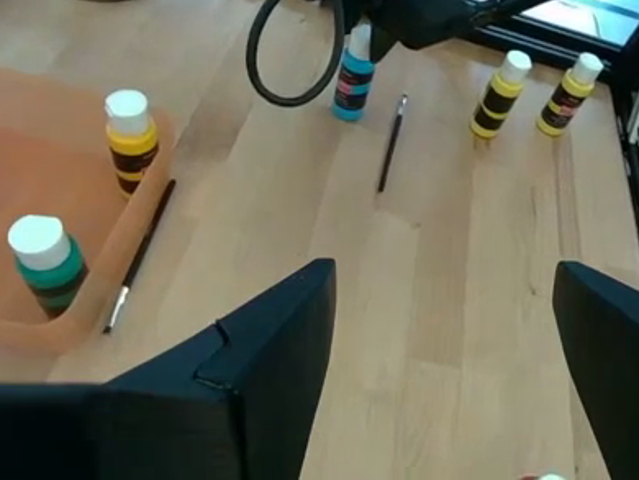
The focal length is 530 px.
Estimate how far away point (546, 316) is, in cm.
47.0
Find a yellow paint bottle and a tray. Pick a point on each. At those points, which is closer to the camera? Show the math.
Yellow paint bottle: at (133, 126), depth ≈ 37.1 cm
Tray: at (20, 163), depth ≈ 43.0 cm
Depths: 37.1 < 43.0
Closer: yellow paint bottle
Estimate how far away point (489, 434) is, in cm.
39.4
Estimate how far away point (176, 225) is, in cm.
43.3
